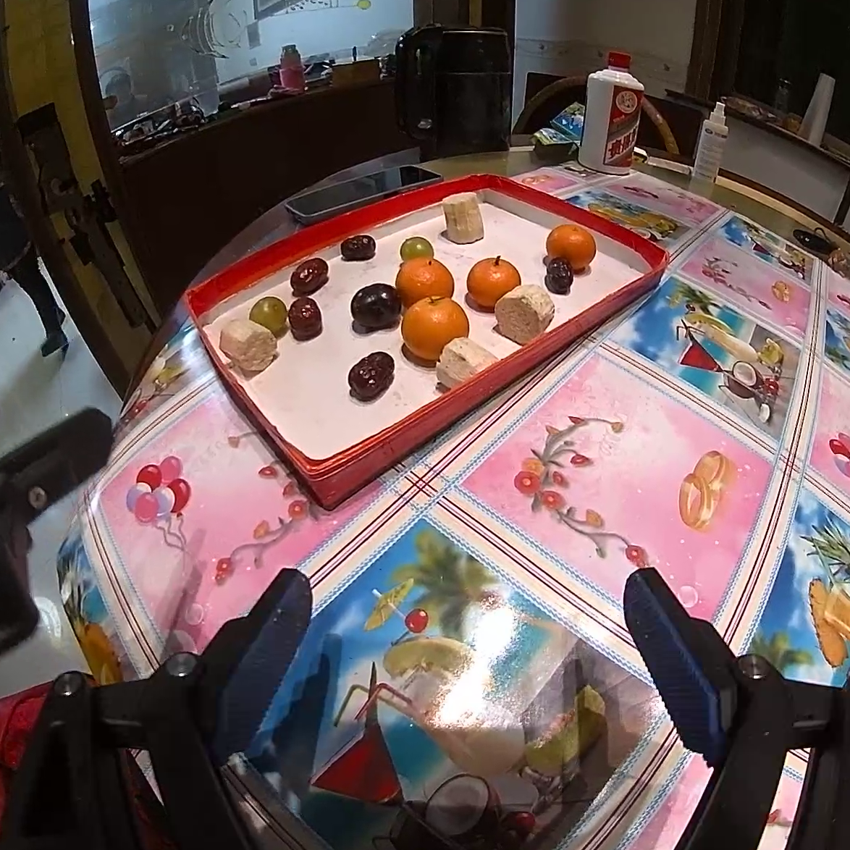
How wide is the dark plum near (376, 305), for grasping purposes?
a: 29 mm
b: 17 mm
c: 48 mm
a
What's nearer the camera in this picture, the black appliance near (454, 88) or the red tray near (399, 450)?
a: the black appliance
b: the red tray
b
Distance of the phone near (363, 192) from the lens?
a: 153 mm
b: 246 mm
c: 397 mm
c
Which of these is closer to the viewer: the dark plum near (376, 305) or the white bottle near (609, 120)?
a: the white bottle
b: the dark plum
b
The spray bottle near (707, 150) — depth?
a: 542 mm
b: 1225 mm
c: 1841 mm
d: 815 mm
a
